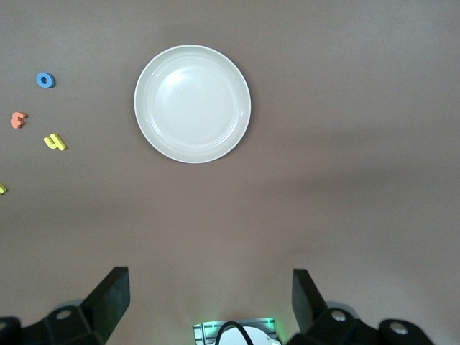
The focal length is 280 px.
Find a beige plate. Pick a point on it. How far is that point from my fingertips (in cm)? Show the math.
Where the fingertips would meet: pixel (213, 274), depth ≈ 16.4 cm
Beige plate: pixel (192, 105), depth ≈ 49.3 cm
Forward = object depth - fingertip depth = 49.3 - 16.4 = 32.9 cm
Right of the fingertips ≈ -5.8 cm
Down from the fingertips ≈ -18.1 cm
Distance = sqrt(forward^2 + right^2 + down^2) = sqrt(32.9^2 + (-5.8)^2 + (-18.1)^2) = 38.0 cm
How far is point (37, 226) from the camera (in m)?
0.57
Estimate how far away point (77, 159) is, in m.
0.52
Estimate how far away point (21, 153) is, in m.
0.52
